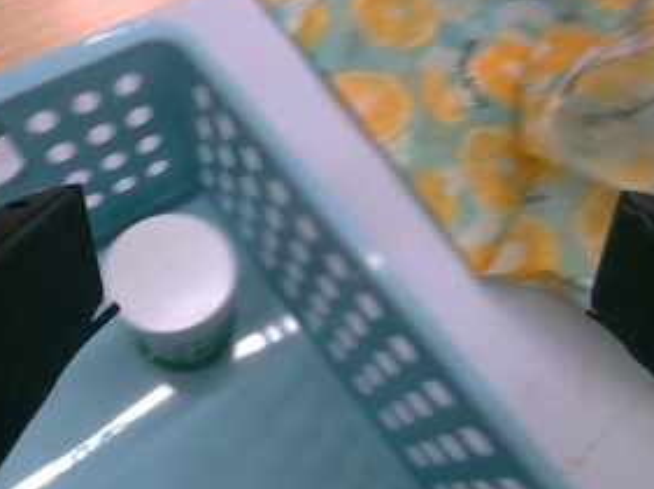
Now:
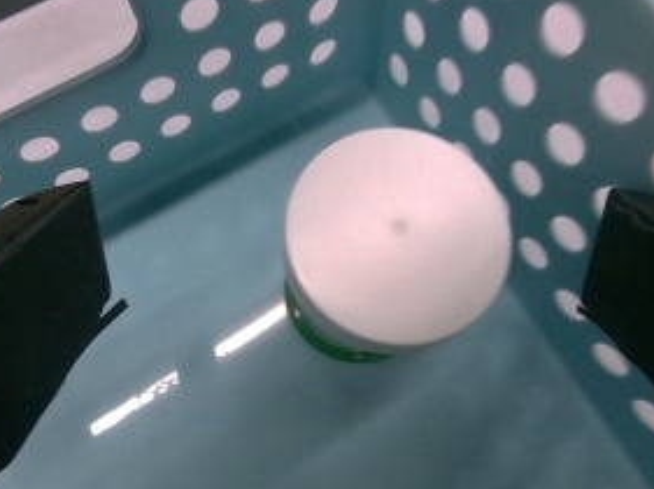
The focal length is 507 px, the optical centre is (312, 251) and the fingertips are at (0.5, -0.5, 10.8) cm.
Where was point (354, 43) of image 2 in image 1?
[180, 161]
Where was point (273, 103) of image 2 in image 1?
[129, 200]
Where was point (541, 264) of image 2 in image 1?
[294, 293]
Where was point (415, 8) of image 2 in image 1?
[198, 143]
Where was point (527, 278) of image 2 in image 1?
[294, 307]
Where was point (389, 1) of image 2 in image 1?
[188, 139]
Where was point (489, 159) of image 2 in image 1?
[249, 229]
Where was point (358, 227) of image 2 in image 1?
[146, 272]
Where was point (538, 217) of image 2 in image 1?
[281, 262]
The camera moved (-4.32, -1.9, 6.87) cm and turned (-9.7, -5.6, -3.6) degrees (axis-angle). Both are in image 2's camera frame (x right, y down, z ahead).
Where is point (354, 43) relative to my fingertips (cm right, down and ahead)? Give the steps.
Same point in image 1: (180, 161)
Lens distortion: small
Without the rotation = (180, 161) rotated by (9.7, 5.6, 3.6) degrees = (236, 65)
Parallax in x = 236 − 354 = -118 px
Pixels from centre = 236 − 312 = -76 px
Depth = (focal length × move right − pixels from centre × move ahead) / parallax = (507 × (-4.32) − (-76) × 6.87) / (-118) = (-2190.24 − (-522.12)) / (-118) = -1668.12 / (-118) = 14.1 cm
Right of the camera = (x − centre x) × depth / focal length = (354 − 312) × 14.1 / 507 = 1.2 cm
Down from the camera = (y − centre y) × depth / focal length = (43 − 251) × 14.1 / 507 = -5.8 cm
Offset = (right, down, depth) − fingertips = (1.2, -5.8, 14.1) − (0.5, -0.5, 10.8) = (0.7, -5.3, 3.3) cm
Would closing now pinch that exact spot? no
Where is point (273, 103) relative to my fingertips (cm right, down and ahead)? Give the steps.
Same point in image 1: (129, 200)
Lens distortion: small
Without the rotation = (129, 200) rotated by (9.7, 5.6, 3.6) degrees = (184, 104)
Parallax in x = 184 − 273 = -89 px
Pixels from centre = 184 − 312 = -128 px
Depth = (focal length × move right − pixels from centre × move ahead) / parallax = (507 × (-4.32) − (-128) × 6.87) / (-89) = (-2190.24 − (-879.36)) / (-89) = -1310.88 / (-89) = 14.7 cm
Right of the camera = (x − centre x) × depth / focal length = (273 − 312) × 14.7 / 507 = -1.1 cm
Down from the camera = (y − centre y) × depth / focal length = (103 − 251) × 14.7 / 507 = -4.3 cm
Offset = (right, down, depth) − fingertips = (-1.1, -4.3, 14.7) − (0.5, -0.5, 10.8) = (-1.6, -3.8, 3.9) cm
Would closing now pinch that exact spot? no
